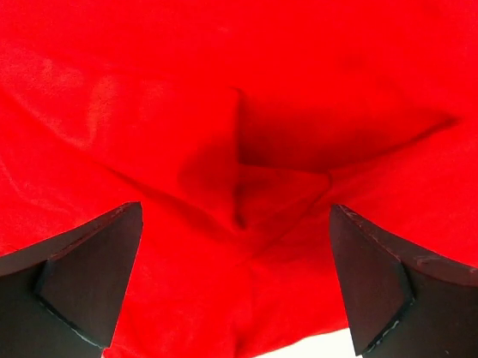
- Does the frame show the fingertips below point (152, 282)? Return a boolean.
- False.
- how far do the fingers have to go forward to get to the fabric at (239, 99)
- 6.6 centimetres.
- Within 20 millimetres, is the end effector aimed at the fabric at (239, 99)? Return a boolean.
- True
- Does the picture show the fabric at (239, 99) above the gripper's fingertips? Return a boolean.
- True.
